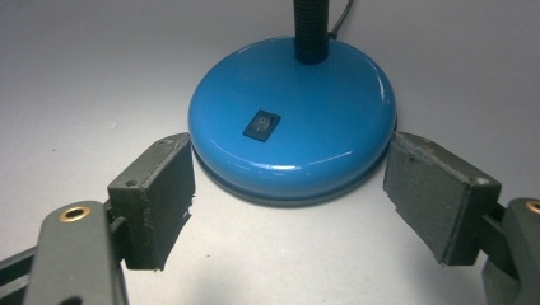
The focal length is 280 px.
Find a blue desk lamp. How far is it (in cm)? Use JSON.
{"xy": [293, 104], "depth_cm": 17.3}
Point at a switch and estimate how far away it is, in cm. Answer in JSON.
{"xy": [262, 123], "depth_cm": 16.5}
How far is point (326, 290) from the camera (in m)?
0.13
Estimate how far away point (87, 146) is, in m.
0.20
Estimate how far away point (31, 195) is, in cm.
18.4
